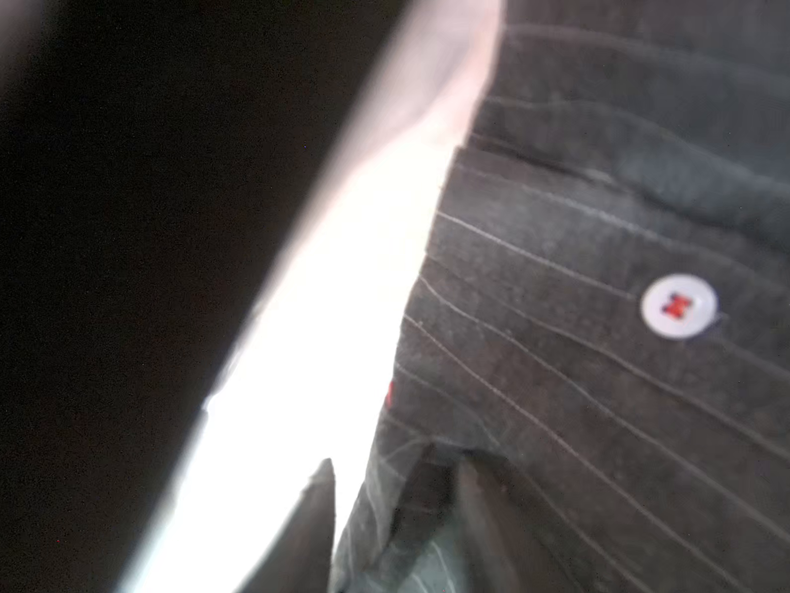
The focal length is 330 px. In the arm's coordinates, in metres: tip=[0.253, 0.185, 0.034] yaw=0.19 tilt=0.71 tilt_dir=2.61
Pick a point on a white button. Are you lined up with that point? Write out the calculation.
White button: pixel (679, 306)
Where the gripper would land if lowered vertically: (393, 484)
Offset right in the picture ~ 0.062 m
Offset up in the picture ~ 0.049 m
Picture right, in the arm's axes = (cos(yaw), sin(yaw)) = (cos(0.19), sin(0.19)) = (0.982, 0.189)
Picture up, in the arm's axes = (-sin(yaw), cos(yaw)) = (-0.189, 0.982)
Move = offset right * picture right + offset up * picture up = 0.062 * (0.982, 0.189) + 0.049 * (-0.189, 0.982) = (0.052, 0.060) m
Target = tip + move = (0.253, 0.185) + (0.052, 0.060) = (0.305, 0.245) m
Length of the move = sqrt(0.052**2 + 0.060**2) = 0.079 m
Lined up (within 0.02 m)? 0.079 >= 0.02, so no
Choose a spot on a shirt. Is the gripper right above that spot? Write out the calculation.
Shirt: pixel (634, 412)
Where the gripper would land if lowered vertically: (393, 484)
Offset right in the picture ~ 0.055 m
Offset up in the picture ~ 0.028 m
Picture right, in the arm's axes = (cos(yaw), sin(yaw)) = (cos(0.19), sin(0.19)) = (0.982, 0.189)
Picture up, in the arm's axes = (-sin(yaw), cos(yaw)) = (-0.189, 0.982)
Move = offset right * picture right + offset up * picture up = 0.055 * (0.982, 0.189) + 0.028 * (-0.189, 0.982) = (0.049, 0.038) m
Target = tip + move = (0.253, 0.185) + (0.049, 0.038) = (0.302, 0.223) m
Length of the move = sqrt(0.049**2 + 0.038**2) = 0.062 m
Lined up (within 0.02 m)? 0.062 >= 0.02, so no
